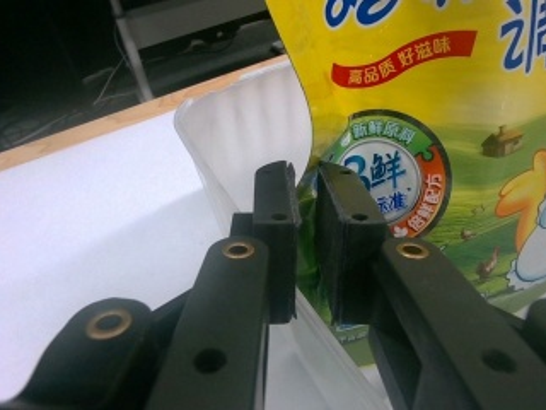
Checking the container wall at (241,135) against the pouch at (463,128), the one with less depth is the pouch.
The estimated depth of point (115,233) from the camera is 0.240 m.
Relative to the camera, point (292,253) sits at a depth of 0.083 m.
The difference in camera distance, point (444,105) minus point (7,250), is -0.132 m.
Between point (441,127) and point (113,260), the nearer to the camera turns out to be point (441,127).
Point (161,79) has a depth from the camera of 1.654 m.
